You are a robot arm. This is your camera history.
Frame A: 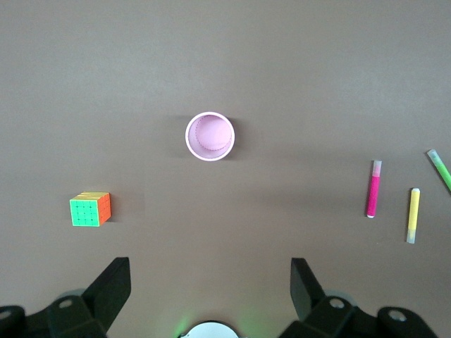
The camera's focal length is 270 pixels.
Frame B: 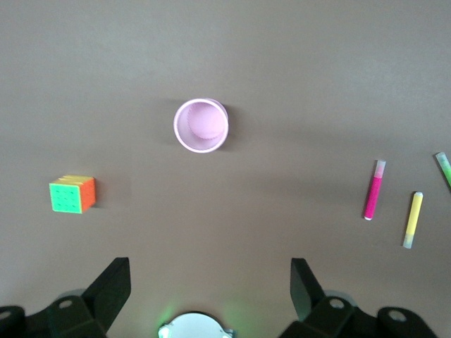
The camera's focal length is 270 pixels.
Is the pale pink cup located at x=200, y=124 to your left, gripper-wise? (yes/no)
yes

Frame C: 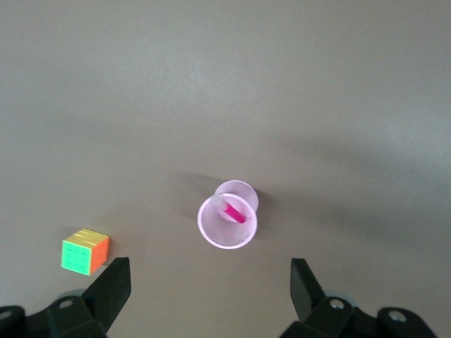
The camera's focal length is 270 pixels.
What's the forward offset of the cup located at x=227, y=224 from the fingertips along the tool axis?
32.5 cm

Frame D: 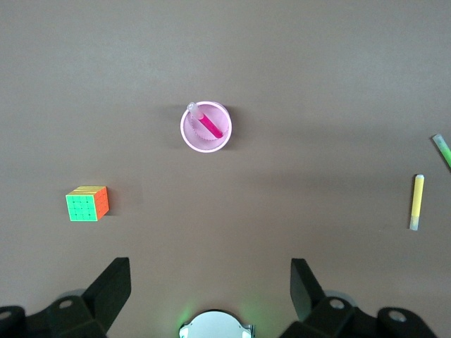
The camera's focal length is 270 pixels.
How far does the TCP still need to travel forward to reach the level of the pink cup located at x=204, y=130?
41.5 cm

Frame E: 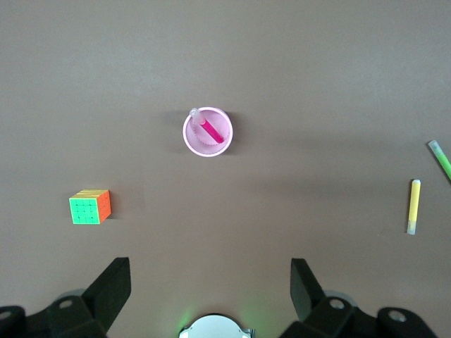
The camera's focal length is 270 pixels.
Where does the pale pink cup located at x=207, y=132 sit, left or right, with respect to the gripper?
left

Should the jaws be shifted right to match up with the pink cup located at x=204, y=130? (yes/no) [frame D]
no

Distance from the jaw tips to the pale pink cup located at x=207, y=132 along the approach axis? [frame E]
38.1 cm

